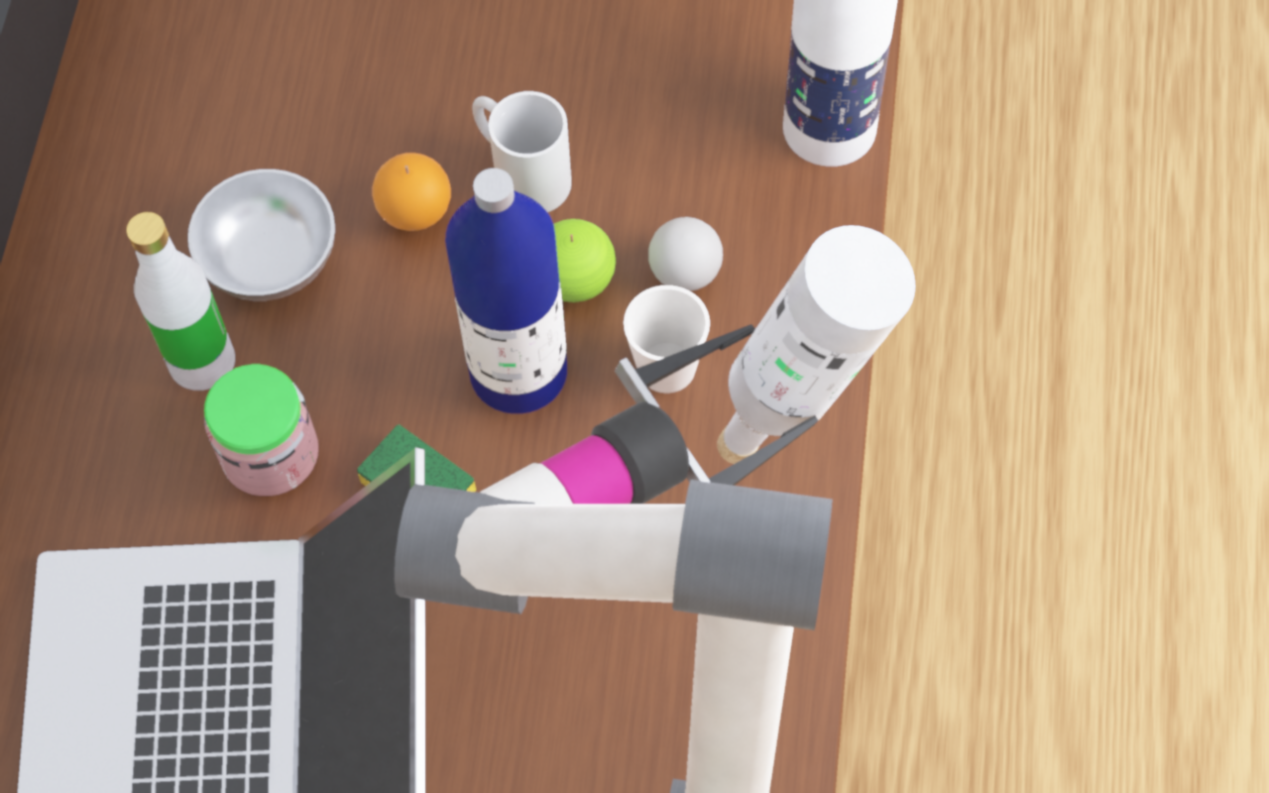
Find the depth of the bottle at (816, 335). (in cm) -> 142 cm
check: width of the jar < 20 cm? (Y/N) -> Y
Estimate how far from the lens the jar is. (in cm) -> 178 cm
The cup at (665, 330) is how far from the camera? (in cm) -> 190 cm
